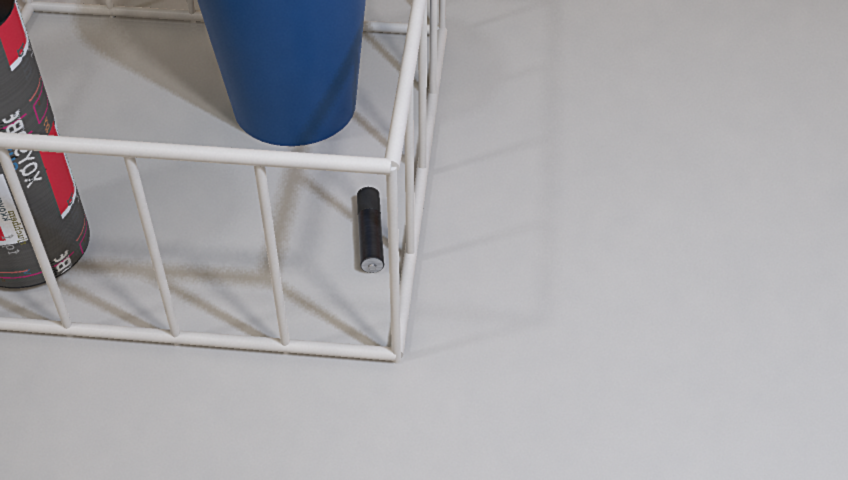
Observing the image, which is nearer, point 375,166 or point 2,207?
point 375,166

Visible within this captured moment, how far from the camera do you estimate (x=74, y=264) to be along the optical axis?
0.486 meters

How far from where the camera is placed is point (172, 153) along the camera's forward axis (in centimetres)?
37.8

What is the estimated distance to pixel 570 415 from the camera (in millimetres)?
438

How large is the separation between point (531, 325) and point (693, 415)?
2.98 inches

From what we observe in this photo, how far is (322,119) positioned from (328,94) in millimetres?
16

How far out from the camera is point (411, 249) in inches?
19.10

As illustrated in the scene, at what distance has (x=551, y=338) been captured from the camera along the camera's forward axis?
1.523ft

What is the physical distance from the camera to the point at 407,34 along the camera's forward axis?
0.423 meters

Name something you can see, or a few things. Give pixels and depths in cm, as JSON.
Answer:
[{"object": "battery", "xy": [370, 230], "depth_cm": 49.1}]

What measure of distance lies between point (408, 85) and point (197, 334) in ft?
0.460

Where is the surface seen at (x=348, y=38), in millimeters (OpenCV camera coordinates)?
(-34, -92, 508)

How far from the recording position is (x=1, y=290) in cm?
48.1

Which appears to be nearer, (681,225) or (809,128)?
(681,225)

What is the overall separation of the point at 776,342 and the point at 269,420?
211 mm

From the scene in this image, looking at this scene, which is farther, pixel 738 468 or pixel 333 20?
pixel 333 20

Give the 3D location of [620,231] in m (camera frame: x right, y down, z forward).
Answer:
(0.089, -0.004, 0.506)

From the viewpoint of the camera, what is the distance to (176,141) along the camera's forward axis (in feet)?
1.792
